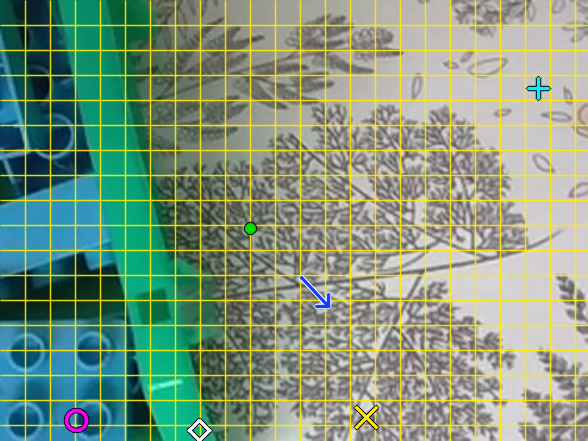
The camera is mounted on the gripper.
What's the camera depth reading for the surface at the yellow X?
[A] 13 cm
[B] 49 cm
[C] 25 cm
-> C
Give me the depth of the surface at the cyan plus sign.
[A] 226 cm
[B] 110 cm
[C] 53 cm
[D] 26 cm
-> D
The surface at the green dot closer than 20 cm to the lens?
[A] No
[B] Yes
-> A
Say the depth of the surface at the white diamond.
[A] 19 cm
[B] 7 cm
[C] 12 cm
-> A
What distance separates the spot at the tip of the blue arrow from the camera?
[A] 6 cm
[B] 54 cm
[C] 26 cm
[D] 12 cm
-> C
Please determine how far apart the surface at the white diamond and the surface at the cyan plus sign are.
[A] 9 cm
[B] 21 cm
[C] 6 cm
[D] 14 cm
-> D
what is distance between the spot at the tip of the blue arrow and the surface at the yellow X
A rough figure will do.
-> 3 cm.
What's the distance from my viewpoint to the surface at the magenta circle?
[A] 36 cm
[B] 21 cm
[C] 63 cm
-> B
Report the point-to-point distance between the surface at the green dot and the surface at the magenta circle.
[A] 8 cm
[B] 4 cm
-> A
